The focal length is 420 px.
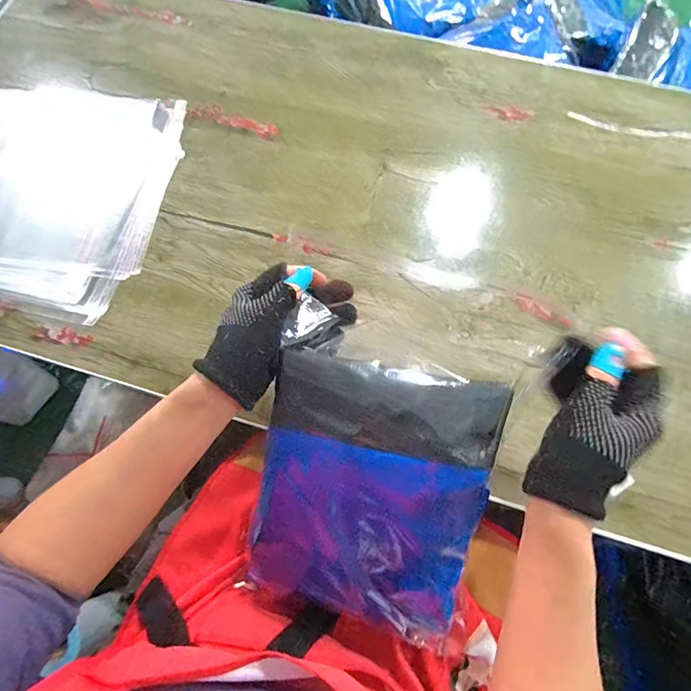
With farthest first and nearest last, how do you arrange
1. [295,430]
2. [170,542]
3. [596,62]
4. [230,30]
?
[596,62] > [230,30] > [170,542] > [295,430]

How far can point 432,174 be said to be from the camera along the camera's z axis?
0.539 meters

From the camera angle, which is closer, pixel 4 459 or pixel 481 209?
pixel 481 209

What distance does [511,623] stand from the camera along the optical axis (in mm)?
303

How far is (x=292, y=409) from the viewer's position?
0.356 meters

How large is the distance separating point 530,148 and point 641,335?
10.83 inches

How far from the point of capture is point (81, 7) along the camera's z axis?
64.4 cm

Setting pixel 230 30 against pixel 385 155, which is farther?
pixel 230 30

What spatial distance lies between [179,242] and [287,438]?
0.966 ft

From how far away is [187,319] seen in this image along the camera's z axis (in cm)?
48.6

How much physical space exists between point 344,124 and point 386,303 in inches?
10.65

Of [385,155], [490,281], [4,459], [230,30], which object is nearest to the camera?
[490,281]

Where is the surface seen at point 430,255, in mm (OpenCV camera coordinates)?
(101, -107, 505)

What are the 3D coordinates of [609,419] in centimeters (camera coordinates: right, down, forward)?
(17.7, 5.0, 28.5)

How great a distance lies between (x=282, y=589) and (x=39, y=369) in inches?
28.47

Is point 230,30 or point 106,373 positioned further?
point 230,30

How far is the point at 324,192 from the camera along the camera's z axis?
534 millimetres

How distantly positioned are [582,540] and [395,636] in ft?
0.793

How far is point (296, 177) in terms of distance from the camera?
0.545 m

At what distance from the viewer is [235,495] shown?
0.455m

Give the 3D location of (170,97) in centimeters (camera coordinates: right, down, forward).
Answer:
(-23.9, -33.9, 57.9)

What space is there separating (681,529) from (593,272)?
10.77 inches

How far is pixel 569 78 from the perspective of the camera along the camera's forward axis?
594 mm
